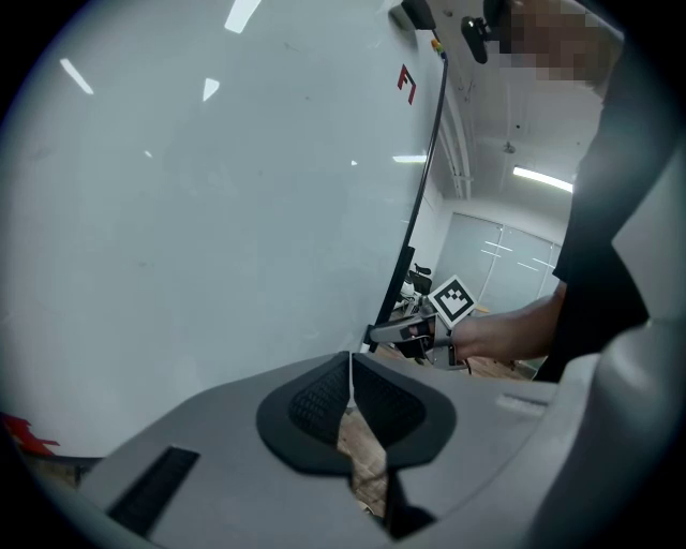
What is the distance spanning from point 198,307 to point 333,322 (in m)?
0.17

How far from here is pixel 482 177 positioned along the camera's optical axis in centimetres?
252.6

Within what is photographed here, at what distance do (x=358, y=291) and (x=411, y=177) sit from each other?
21.4 centimetres

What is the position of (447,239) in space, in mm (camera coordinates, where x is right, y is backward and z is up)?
(2217, -3127, 743)

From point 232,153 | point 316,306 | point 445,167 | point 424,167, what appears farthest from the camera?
point 445,167

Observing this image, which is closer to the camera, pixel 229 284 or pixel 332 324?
pixel 229 284

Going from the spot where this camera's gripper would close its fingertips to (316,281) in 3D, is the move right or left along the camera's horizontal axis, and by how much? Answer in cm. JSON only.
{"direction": "left", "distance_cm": 3.9}

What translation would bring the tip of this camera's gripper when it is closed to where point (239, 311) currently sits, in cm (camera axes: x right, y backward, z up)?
(-9.6, -0.9, 2.2)

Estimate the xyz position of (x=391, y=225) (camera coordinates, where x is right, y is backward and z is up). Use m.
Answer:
(0.075, -0.249, 0.078)

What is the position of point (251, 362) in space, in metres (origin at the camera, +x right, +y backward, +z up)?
(-0.098, -0.143, -0.093)

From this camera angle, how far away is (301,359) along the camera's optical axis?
0.20 metres

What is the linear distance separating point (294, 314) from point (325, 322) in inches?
2.23

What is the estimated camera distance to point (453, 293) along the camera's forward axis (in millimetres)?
243

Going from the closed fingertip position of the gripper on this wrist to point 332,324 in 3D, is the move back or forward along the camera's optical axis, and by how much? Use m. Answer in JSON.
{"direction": "forward", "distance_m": 0.115}

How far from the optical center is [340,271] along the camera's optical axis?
197mm

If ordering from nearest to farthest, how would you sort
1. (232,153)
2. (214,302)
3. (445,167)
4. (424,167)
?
(232,153)
(214,302)
(424,167)
(445,167)

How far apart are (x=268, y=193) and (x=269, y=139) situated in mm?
39

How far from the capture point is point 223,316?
0.11 m

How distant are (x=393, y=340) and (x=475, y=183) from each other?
4.16 m

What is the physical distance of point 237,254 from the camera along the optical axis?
10.5cm

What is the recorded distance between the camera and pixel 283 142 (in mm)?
96

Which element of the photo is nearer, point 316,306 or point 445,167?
point 316,306

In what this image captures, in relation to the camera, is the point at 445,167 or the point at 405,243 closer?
the point at 405,243

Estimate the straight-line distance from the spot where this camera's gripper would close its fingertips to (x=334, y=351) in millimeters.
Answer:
171

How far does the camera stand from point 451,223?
306.2 cm

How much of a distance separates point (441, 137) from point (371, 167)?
2395mm

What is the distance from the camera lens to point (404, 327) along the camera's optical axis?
0.28m
